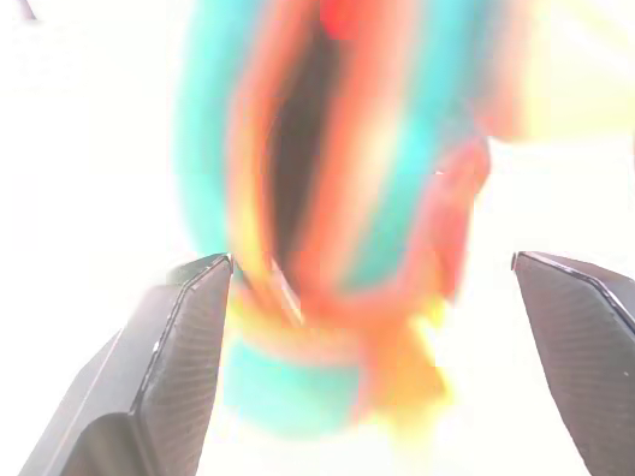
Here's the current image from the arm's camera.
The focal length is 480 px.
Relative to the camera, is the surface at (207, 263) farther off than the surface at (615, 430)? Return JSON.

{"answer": true}

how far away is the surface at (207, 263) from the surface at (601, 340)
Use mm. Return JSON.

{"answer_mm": 69}

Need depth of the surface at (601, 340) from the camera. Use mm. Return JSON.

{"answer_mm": 73}

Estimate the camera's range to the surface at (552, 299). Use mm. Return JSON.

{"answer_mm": 90}

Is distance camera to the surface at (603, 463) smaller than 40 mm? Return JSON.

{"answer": false}

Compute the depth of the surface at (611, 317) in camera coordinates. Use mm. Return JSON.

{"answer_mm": 71}

